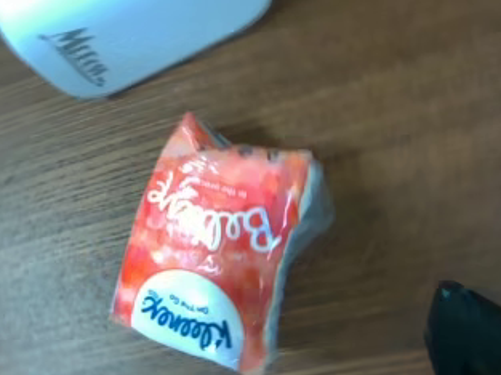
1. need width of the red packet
48 mm.
